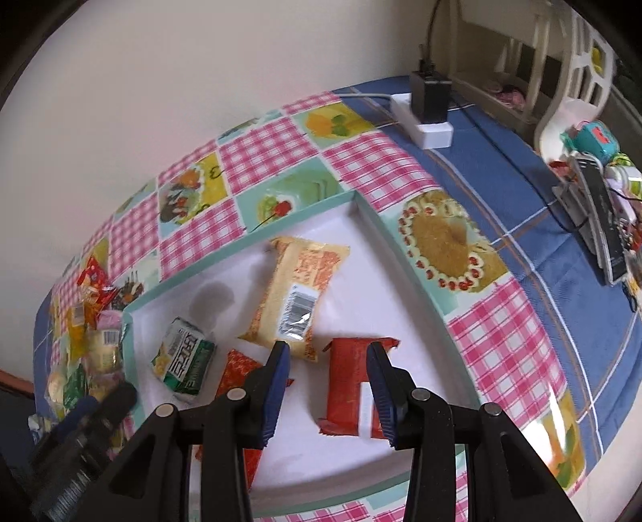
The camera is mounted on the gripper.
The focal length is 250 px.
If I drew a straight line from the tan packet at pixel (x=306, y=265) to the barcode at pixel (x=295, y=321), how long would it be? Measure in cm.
Approximately 4.1 centimetres.

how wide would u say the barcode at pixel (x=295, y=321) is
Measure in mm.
Approximately 19 millimetres.

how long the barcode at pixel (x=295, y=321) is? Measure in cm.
Approximately 3.1 centimetres.

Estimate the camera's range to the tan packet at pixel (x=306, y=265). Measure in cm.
Approximately 17.8 centimetres.

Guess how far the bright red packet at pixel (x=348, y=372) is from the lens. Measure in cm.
Approximately 15.8 centimetres.

